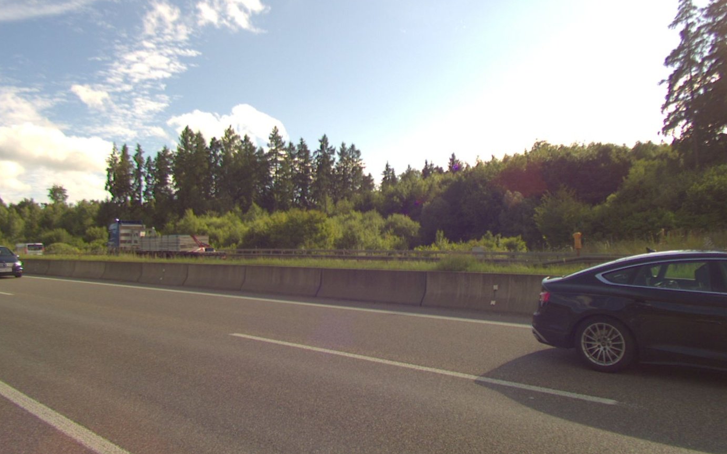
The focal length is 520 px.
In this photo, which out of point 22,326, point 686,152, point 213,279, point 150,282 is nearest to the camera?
point 22,326

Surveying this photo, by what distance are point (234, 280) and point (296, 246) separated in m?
32.8

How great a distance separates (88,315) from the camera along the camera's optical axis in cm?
1143

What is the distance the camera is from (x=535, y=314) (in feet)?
21.0

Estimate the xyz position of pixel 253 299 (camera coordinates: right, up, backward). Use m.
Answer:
(-3.06, -1.95, -14.45)

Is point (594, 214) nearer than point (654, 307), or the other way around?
point (654, 307)

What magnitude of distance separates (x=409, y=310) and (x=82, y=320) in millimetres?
6811

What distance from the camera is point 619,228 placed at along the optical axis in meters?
39.0

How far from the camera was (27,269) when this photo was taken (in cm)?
3055

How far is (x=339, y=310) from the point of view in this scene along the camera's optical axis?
11758 millimetres

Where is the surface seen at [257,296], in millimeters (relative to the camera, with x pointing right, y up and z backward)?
(-3076, -1976, -15192)

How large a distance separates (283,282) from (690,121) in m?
81.2

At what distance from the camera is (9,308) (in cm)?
1313

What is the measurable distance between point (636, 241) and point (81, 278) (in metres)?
31.9

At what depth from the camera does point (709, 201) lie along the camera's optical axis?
119 feet

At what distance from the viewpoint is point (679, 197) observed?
40.1 meters

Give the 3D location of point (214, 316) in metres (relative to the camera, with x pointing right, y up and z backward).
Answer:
(-3.13, -1.83, -10.99)

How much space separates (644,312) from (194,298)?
12.4m

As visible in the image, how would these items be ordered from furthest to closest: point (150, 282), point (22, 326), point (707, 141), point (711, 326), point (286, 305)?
point (707, 141), point (150, 282), point (286, 305), point (22, 326), point (711, 326)

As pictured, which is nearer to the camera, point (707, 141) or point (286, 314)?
point (286, 314)

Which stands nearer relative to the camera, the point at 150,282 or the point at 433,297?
the point at 433,297

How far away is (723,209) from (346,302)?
112 ft

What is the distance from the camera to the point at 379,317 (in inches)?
407
